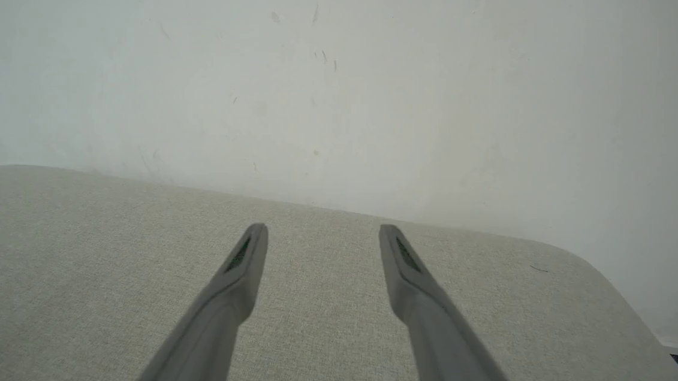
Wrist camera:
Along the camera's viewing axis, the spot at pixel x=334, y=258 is 13.8 inches out.
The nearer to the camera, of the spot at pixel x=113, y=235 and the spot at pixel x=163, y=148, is the spot at pixel x=113, y=235.
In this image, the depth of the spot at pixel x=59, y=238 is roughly 12.8 inches.
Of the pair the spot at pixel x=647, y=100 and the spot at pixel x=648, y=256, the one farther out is the spot at pixel x=648, y=256.
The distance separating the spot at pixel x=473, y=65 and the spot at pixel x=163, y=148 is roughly 23.7 inches.
